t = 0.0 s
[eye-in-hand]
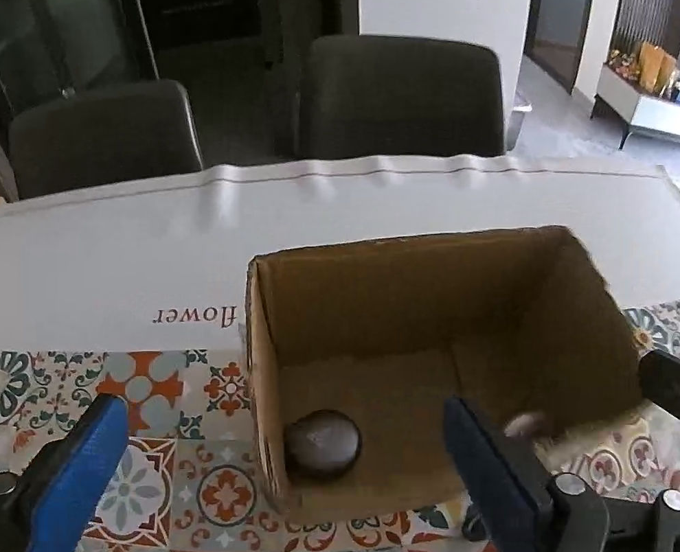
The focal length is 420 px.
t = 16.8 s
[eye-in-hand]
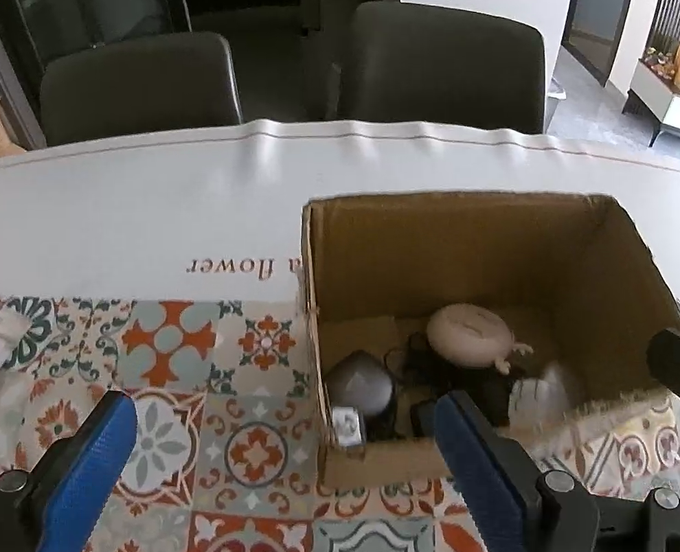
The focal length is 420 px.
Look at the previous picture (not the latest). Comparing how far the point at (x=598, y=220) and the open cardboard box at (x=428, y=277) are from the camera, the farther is the point at (x=598, y=220).
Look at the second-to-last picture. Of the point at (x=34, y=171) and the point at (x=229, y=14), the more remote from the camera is the point at (x=229, y=14).
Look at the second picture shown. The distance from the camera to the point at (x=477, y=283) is 33.8 cm.
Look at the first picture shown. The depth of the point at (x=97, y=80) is 128.8 cm.
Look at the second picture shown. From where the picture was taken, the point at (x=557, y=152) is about 55.8 cm away.
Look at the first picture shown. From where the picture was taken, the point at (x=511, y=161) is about 60.5 cm away.
